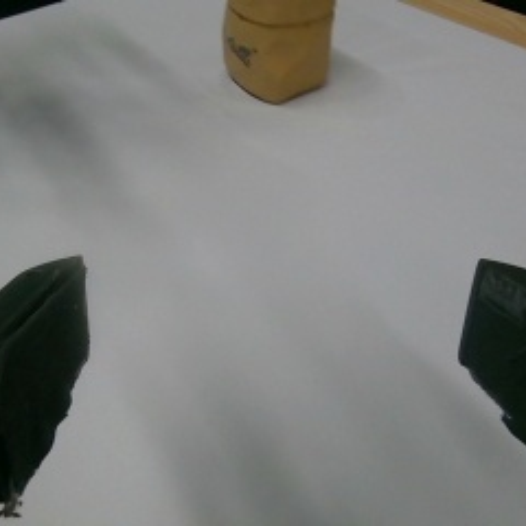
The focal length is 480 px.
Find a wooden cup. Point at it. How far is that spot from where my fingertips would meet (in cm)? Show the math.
Where the fingertips would meet: pixel (264, 290), depth ≈ 11.2 cm
Wooden cup: pixel (279, 51), depth ≈ 32.3 cm
Forward = object depth − fingertip depth = 32.3 − 11.2 = 21.1 cm
Right of the fingertips ≈ 2.7 cm
Down from the fingertips ≈ -15.0 cm
Distance = √(forward² + right² + down²) = √(21.1² + 2.7² + (-15.0)²) = 26.0 cm
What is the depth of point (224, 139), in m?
0.33
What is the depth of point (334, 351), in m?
0.22
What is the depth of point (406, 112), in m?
0.33
